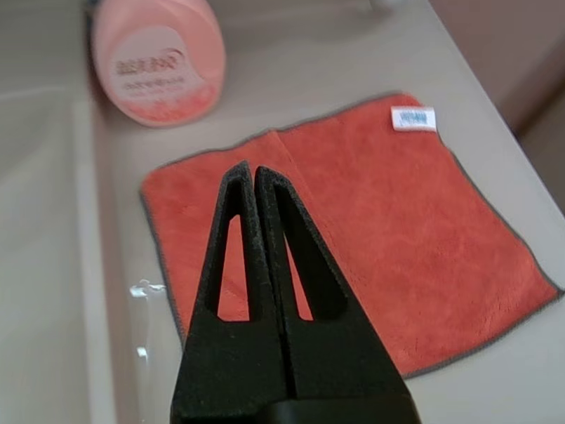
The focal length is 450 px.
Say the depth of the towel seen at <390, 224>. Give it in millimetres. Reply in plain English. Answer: I'd estimate 383 mm.
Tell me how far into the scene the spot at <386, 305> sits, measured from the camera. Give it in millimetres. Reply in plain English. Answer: Estimated at 354 mm.
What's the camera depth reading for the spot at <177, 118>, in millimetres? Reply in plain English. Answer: 375 mm, roughly.
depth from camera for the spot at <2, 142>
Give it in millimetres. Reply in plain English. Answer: Estimated at 358 mm.
